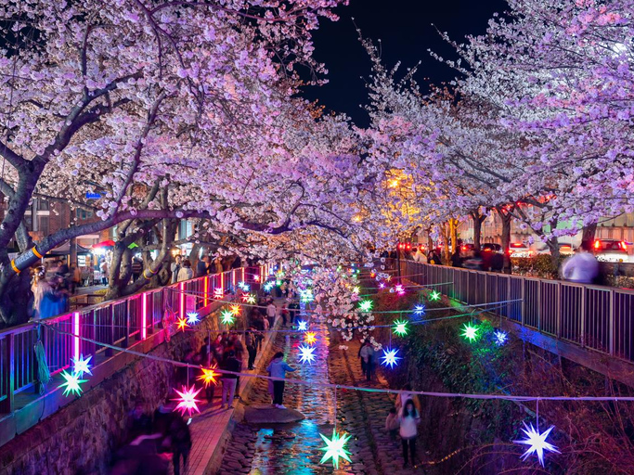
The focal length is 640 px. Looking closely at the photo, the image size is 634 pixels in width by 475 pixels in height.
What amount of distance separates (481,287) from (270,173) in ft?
24.4

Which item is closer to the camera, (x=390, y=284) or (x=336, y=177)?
(x=336, y=177)

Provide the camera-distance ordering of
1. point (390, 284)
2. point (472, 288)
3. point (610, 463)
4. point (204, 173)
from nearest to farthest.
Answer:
1. point (610, 463)
2. point (204, 173)
3. point (472, 288)
4. point (390, 284)

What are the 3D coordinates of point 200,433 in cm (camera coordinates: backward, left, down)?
(-1277, 234, 393)

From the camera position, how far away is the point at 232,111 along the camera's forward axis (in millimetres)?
12010

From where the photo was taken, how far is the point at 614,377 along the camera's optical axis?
8618mm

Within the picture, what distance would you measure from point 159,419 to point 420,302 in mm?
14708

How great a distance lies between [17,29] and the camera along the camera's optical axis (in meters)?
11.4

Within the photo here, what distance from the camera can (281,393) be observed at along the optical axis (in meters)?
17.1

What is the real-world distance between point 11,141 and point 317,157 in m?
7.18

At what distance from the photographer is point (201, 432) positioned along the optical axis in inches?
506

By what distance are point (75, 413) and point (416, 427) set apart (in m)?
7.27

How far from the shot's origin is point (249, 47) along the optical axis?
15.4 m

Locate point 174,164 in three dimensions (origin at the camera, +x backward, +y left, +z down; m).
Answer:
(-12.63, 2.81, -1.44)

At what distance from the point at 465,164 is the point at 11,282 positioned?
13364 mm

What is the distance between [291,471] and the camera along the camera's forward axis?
44.8 feet

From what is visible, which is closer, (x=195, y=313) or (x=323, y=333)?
(x=195, y=313)

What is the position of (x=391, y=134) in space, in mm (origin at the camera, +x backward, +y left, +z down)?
(-14376, -1664, -2321)

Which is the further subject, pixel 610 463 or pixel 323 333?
pixel 323 333

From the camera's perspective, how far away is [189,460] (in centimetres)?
1094

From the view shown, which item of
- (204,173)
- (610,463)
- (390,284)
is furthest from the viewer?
(390,284)

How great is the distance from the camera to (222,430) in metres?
13.1

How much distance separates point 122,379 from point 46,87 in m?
5.75
